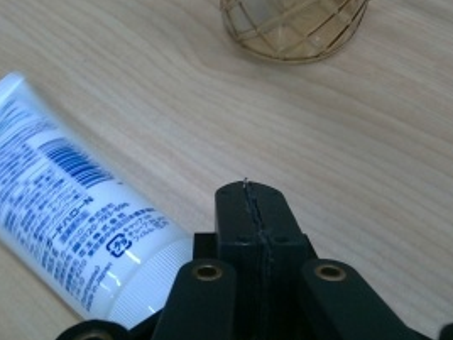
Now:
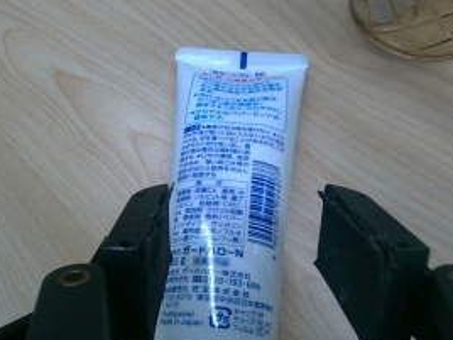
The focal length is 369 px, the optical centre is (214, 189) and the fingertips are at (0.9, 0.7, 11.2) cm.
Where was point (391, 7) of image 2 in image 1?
[244, 14]
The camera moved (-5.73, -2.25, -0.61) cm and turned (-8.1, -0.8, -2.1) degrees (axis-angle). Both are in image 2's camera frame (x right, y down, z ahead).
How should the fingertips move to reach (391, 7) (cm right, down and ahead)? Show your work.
In image 1: (244, 14)
Lens distortion: small
With the camera's turn undone = (244, 14) rotated by (8.1, 0.8, 2.1) degrees = (260, -54)
Shift in x = 260 − 391 = -131 px
Pixels from centre = 260 − 214 = 46 px
Depth = (focal length × move right − pixels from centre × move ahead) ÷ shift = (369 × (-5.73) − 46 × (-0.61)) ÷ (-131) = (-2114.37 − (-28.06)) ÷ (-131) = -2086.31 ÷ (-131) = 15.9 cm
Right of the camera = (x − centre x) × depth ÷ focal length = (391 − 214) × 15.9 ÷ 369 = 7.6 cm
Down from the camera = (y − centre y) × depth ÷ focal length = (7 − 189) × 15.9 ÷ 369 = -7.8 cm
Offset = (right, down, depth) − fingertips = (7.6, -7.8, 15.9) − (0.9, 0.7, 11.2) = (6.7, -8.5, 4.7) cm
Between the fingers? no
